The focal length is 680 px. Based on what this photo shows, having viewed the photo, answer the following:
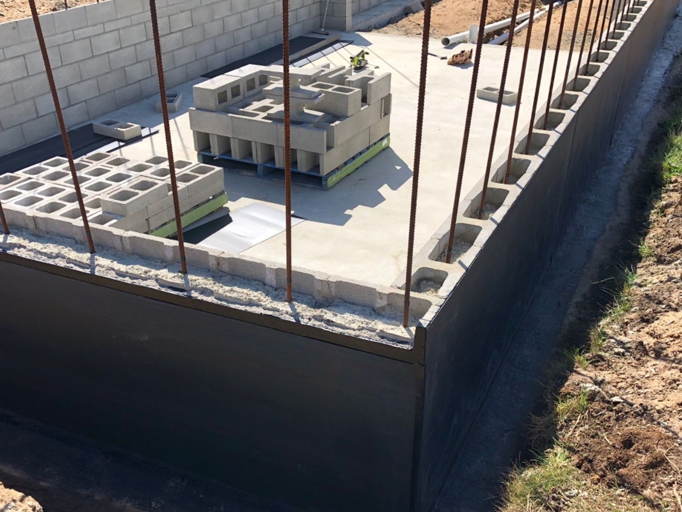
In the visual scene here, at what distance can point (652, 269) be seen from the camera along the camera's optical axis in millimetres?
7938

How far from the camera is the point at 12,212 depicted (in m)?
5.61

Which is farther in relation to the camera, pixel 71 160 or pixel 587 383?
pixel 587 383

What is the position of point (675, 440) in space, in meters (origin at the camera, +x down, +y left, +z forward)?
(1.42, -2.57, 5.19)

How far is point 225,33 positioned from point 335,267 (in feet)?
27.9

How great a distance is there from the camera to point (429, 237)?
8073 mm

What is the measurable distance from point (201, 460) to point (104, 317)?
139 centimetres

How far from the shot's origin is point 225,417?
509 centimetres

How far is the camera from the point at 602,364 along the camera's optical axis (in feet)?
21.3

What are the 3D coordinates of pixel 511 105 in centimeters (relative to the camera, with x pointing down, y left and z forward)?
(-258, -294, 1171)

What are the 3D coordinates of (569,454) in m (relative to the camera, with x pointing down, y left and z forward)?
(1.62, -1.87, 5.54)

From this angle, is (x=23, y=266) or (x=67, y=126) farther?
(x=67, y=126)

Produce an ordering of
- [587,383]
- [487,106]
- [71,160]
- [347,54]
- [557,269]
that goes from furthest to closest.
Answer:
[347,54] > [487,106] > [557,269] > [587,383] > [71,160]

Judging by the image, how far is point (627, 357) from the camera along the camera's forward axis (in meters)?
6.45

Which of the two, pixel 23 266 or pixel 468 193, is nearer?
pixel 23 266

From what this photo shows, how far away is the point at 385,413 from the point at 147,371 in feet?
6.26

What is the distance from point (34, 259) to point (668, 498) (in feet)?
16.3

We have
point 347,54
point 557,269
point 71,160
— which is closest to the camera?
point 71,160

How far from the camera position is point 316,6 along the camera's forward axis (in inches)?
680

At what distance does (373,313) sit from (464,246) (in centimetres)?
130

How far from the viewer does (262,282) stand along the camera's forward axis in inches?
191

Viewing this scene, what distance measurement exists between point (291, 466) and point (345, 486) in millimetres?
435

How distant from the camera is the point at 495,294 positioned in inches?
235
